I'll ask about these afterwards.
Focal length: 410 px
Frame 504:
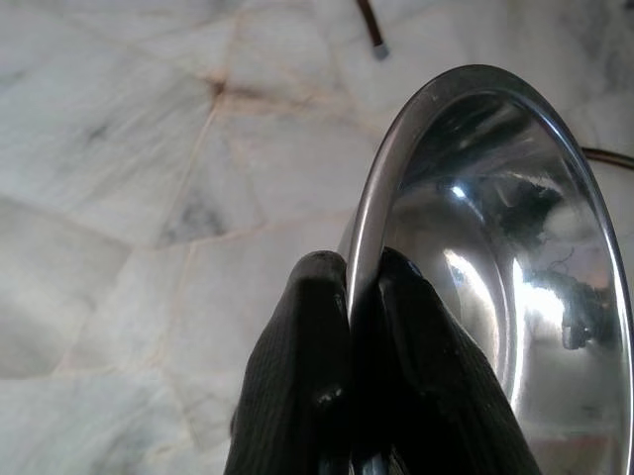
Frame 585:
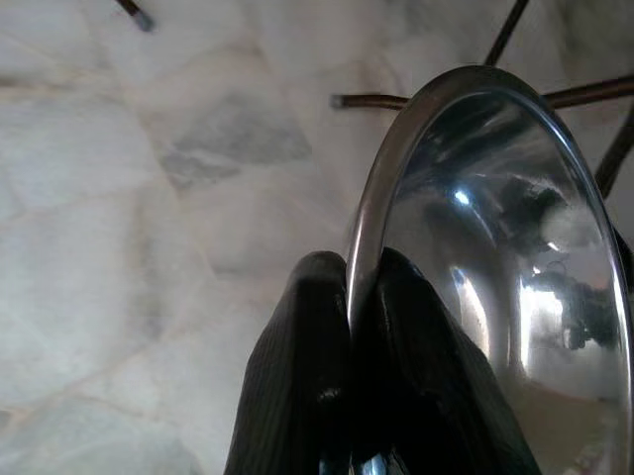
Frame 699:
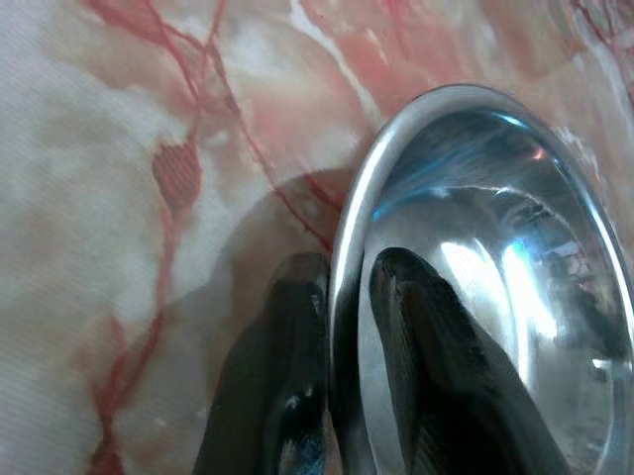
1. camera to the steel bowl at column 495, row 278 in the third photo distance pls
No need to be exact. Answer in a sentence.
In camera coordinates, the steel bowl at column 495, row 278 in the third photo has a depth of 17 centimetres.
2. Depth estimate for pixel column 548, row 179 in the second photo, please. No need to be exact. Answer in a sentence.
Pixel column 548, row 179 in the second photo is at a depth of 16 centimetres.
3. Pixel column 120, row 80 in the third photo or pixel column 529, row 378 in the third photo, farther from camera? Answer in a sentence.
Out of pixel column 120, row 80 in the third photo and pixel column 529, row 378 in the third photo, the one further from the camera is pixel column 529, row 378 in the third photo.
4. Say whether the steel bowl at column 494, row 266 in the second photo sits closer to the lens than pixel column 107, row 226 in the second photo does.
Yes
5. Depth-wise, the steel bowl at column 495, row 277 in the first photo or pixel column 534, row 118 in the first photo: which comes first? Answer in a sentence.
Between the steel bowl at column 495, row 277 in the first photo and pixel column 534, row 118 in the first photo, the one closer to the camera is pixel column 534, row 118 in the first photo.
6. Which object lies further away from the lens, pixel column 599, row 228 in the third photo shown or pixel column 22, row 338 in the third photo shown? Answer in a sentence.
Of pixel column 599, row 228 in the third photo shown and pixel column 22, row 338 in the third photo shown, the more remote from the camera is pixel column 599, row 228 in the third photo shown.
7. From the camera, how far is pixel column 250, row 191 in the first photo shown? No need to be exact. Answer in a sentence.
Relative to the camera, pixel column 250, row 191 in the first photo shown sits at a depth of 70 centimetres.
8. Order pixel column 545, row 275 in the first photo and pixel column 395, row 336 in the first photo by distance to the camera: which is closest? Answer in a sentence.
Looking at pixel column 545, row 275 in the first photo and pixel column 395, row 336 in the first photo, what sits nearer the lens is pixel column 395, row 336 in the first photo.
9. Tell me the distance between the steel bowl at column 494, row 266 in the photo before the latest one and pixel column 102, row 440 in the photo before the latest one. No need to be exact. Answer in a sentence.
Measured in 3D, the distance from the steel bowl at column 494, row 266 in the photo before the latest one to pixel column 102, row 440 in the photo before the latest one is 67 centimetres.
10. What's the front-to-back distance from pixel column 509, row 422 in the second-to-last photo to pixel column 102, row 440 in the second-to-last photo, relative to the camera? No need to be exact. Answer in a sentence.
The depth offset of pixel column 102, row 440 in the second-to-last photo relative to pixel column 509, row 422 in the second-to-last photo is 55 centimetres.
